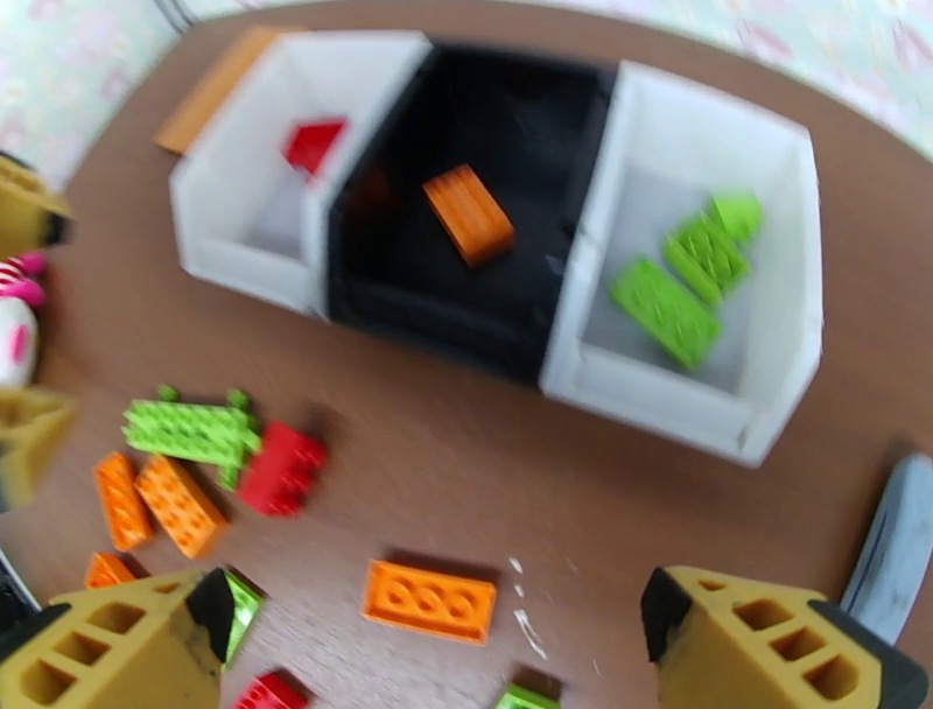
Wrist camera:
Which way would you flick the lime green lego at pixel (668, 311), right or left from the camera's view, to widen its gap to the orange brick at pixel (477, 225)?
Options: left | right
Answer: right
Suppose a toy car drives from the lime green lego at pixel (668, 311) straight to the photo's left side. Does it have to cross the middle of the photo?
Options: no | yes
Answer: yes
